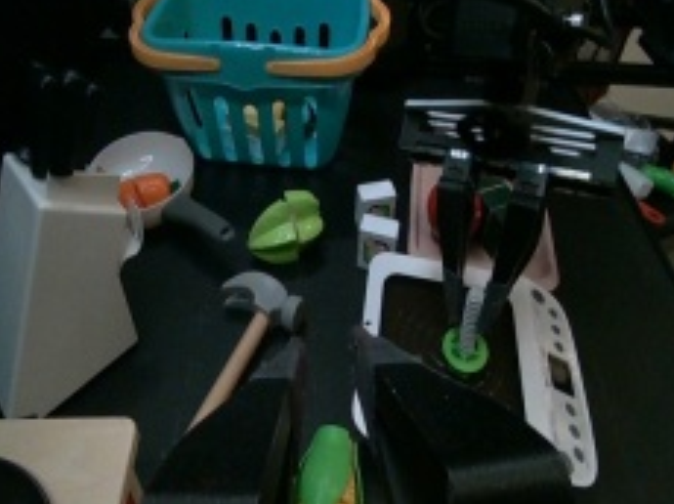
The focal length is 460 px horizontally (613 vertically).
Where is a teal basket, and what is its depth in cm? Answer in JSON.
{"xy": [262, 65], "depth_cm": 45.6}
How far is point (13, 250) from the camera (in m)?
0.32
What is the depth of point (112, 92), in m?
0.65
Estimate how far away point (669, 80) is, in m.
0.68
